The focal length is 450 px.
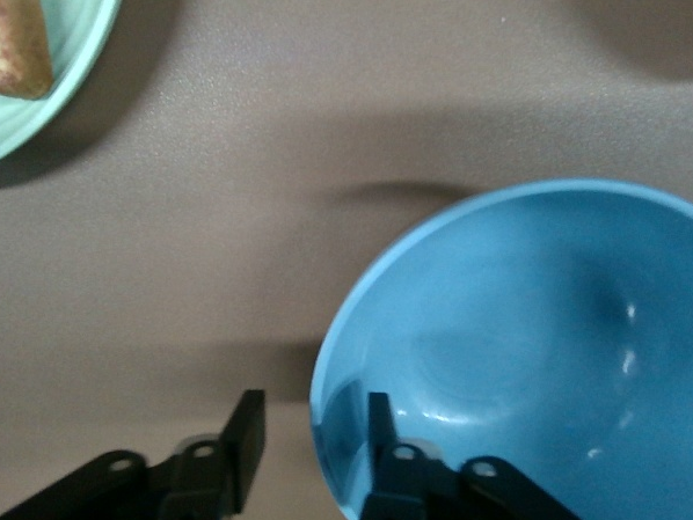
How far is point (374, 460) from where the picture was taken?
0.124 metres

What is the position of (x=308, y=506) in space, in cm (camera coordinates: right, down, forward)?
(-1.7, 11.4, 20.5)

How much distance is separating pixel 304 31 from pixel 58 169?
0.101 m

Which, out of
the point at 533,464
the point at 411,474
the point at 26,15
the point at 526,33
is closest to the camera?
the point at 411,474

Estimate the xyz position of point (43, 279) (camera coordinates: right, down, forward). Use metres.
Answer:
(-0.119, 0.008, 0.174)

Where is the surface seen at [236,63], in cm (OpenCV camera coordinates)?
(-3.8, -6.7, 15.3)

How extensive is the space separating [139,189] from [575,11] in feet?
0.538

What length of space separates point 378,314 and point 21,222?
139 millimetres

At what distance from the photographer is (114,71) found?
0.153 metres

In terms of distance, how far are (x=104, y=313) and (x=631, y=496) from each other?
0.672 feet

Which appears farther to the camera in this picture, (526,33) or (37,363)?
(37,363)

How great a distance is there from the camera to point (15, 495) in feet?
0.663

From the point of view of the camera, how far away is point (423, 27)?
151 millimetres

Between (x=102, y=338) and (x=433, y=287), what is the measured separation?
135 mm

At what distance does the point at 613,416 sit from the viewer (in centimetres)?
16.6

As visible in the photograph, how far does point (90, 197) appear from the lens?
16.5 centimetres

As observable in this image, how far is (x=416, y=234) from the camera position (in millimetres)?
113

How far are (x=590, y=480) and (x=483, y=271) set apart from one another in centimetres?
8.5

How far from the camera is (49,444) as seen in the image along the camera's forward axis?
195 millimetres

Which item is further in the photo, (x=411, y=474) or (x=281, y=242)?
(x=281, y=242)

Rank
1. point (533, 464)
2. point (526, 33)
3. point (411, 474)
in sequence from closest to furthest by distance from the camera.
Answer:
point (411, 474)
point (526, 33)
point (533, 464)

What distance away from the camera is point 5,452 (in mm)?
196
